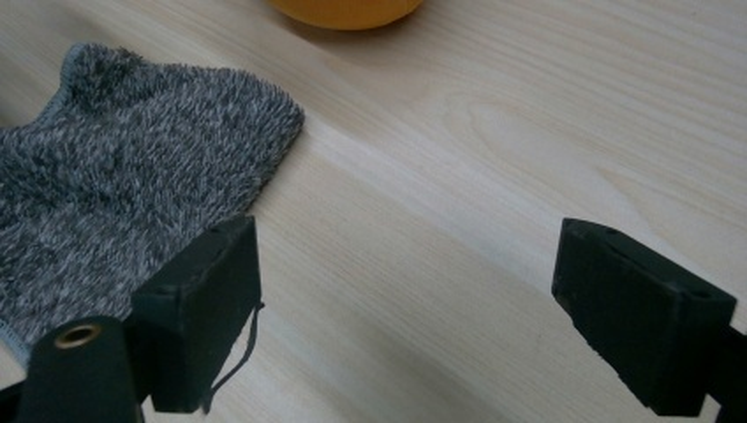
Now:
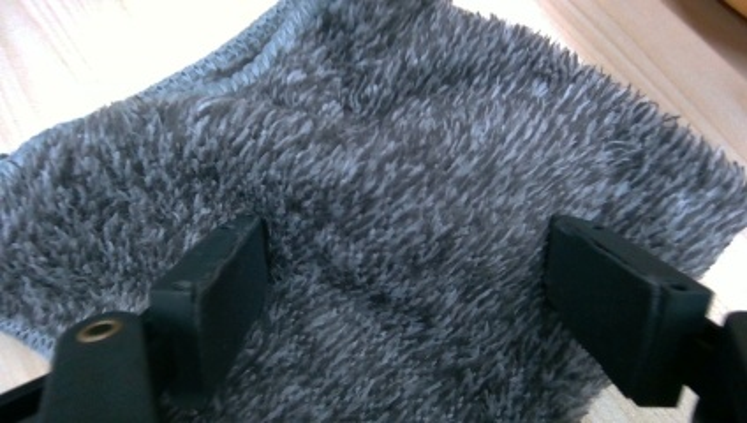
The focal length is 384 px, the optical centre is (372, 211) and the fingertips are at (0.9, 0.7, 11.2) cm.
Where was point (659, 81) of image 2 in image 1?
[284, 66]
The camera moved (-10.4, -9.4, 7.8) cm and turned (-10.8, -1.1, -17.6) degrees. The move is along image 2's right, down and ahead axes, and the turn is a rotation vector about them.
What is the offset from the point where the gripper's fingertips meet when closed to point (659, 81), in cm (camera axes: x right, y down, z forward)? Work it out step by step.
Same point in image 1: (284, 66)
Lens distortion: small
Corrected for the turn = (284, 66) rotated by (10.8, 1.1, 17.6) degrees = (347, -44)
Shift in x = 347 - 659 = -312 px
Pixels from centre = 347 - 372 = -25 px
Depth = (focal length * move right - pixels from centre * move ahead) / shift = (384 * (-10.4) - (-25) * 7.8) / (-312) = (-3993.6 - (-195)) / (-312) = -3798.6 / (-312) = 12.2 cm
Right of the camera = (x - centre x) * depth / focal length = (659 - 372) * 12.2 / 384 = 9.1 cm
Down from the camera = (y - centre y) * depth / focal length = (81 - 211) * 12.2 / 384 = -4.1 cm
Offset = (right, down, depth) - fingertips = (9.1, -4.1, 12.2) - (0.9, 0.7, 11.2) = (8.2, -4.8, 1.0) cm
Between the fingers? no
